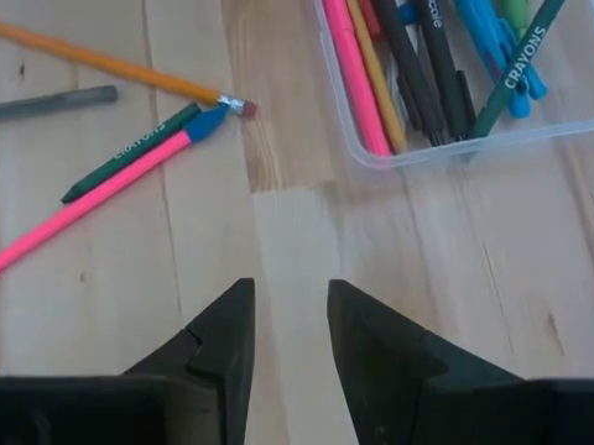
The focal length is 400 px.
The TCP reaches the dark green stick at x=521, y=62 after a tool-frame translation of 0.116 m to the right, 0.062 m up and 0.109 m forward.
